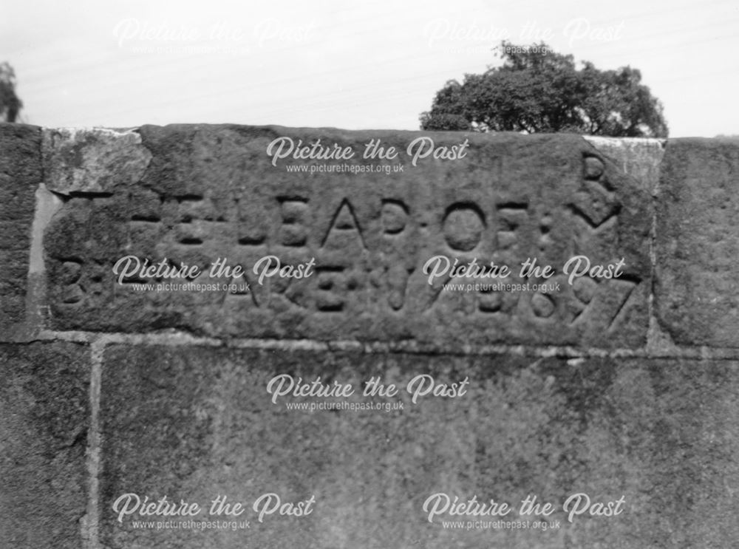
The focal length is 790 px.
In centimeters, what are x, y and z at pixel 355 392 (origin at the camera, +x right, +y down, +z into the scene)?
(-4, 34, 225)

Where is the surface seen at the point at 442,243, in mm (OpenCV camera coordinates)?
(210, -90, 2279)

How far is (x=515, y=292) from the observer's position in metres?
2.28

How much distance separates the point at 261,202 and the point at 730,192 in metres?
1.37

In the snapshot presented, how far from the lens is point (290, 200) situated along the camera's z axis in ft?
7.55

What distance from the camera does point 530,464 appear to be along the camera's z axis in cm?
227

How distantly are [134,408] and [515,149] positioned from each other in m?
1.33

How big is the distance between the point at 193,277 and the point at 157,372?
292 millimetres

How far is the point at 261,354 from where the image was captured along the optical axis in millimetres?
2268

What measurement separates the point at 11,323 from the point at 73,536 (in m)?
0.64

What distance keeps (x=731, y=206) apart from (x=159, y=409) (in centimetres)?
177

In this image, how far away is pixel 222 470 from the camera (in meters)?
2.27

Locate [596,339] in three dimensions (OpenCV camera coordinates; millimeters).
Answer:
(656, 188, 2289)

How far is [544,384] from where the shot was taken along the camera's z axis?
7.45 feet

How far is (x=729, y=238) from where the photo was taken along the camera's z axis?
230 cm

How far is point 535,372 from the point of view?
2.27 metres

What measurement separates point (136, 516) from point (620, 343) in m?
1.48

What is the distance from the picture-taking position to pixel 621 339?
2293 mm
